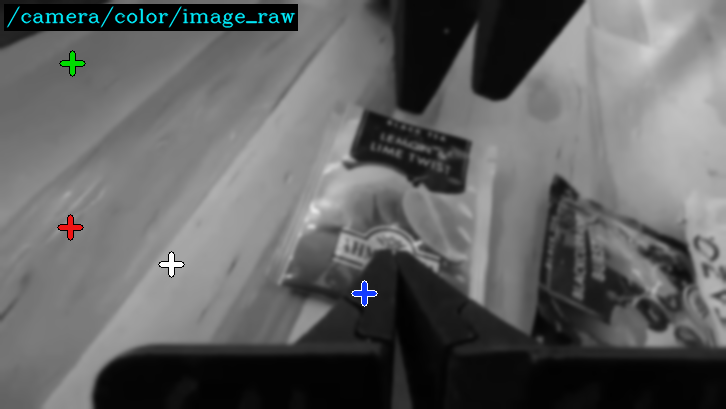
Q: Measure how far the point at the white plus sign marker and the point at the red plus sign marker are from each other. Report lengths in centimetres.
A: 2.7
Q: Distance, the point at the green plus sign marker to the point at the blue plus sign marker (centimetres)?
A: 11.5
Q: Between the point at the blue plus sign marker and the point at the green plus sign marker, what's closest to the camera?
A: point at the blue plus sign marker
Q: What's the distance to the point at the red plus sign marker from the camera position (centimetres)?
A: 8.7
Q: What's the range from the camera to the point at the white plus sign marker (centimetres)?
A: 8.5
